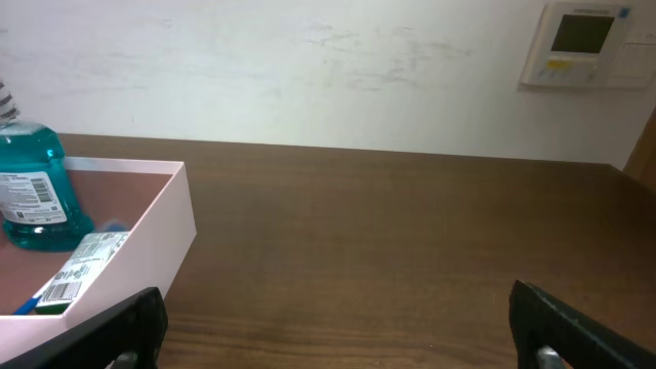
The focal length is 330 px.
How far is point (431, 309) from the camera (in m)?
0.31
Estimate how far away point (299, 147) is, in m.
0.63
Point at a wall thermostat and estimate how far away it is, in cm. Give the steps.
Position in the image: (579, 43)
Endpoints: (533, 43), (621, 46)
Span in the image = sqrt((621 - 533)^2 + (46 - 43)^2) = 88 px
Actual span: about 14.0 cm
Distance from the camera = focal length * actual span / span in the image = 330 * 14.0 / 88 = 52.5 cm
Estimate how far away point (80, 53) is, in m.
0.56
